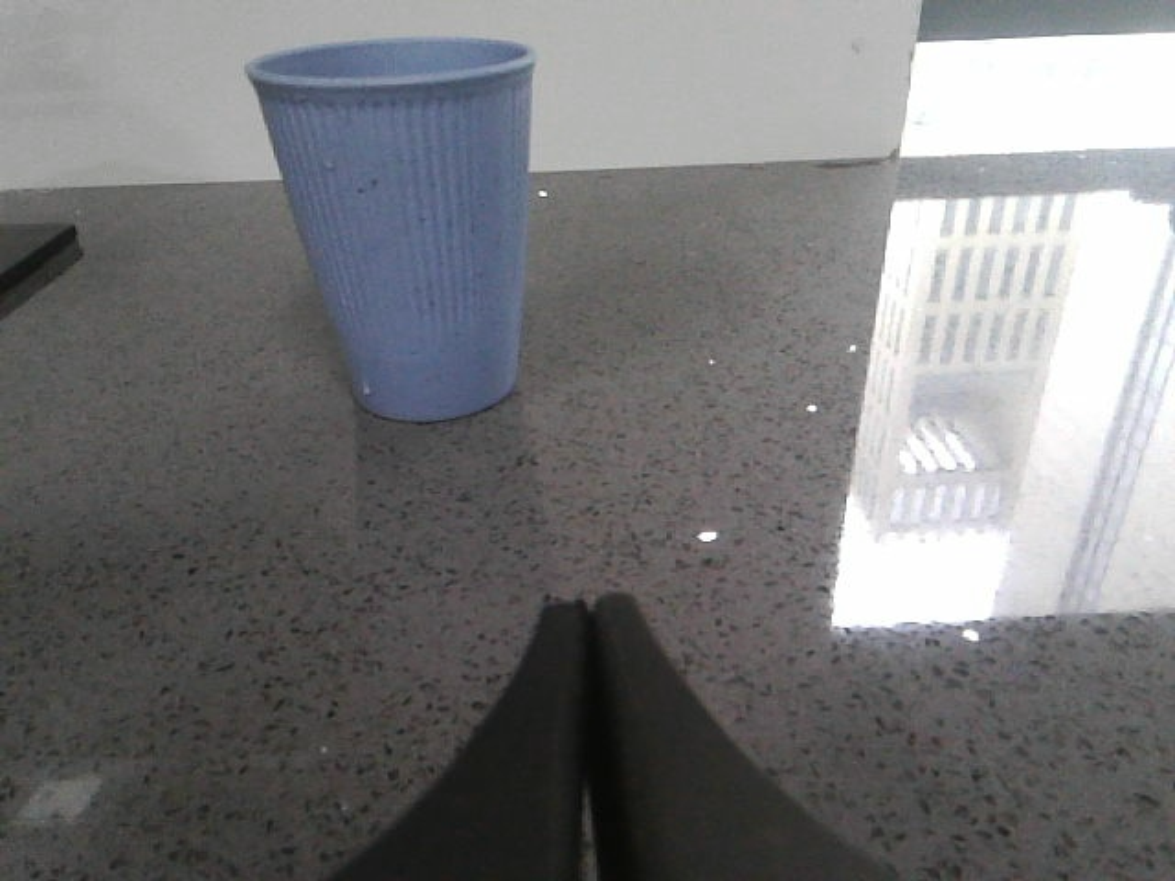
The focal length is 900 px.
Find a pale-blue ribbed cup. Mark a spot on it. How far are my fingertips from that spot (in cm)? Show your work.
Where the fingertips would meet: at (599, 665), depth ~ 11.7 cm
Pale-blue ribbed cup: at (401, 136), depth ~ 23.6 cm
Ahead = object depth - fingertip depth = 23.6 - 11.7 = 11.9 cm
Right of the fingertips ~ -5.1 cm
Down from the fingertips ~ -10.6 cm
Total distance = sqrt(ahead**2 + right**2 + down**2) = sqrt(11.9**2 + (-5.1)**2 + (-10.6)**2) = 16.7 cm
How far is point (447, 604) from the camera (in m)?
0.214
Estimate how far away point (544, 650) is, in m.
0.098
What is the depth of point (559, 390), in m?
0.309
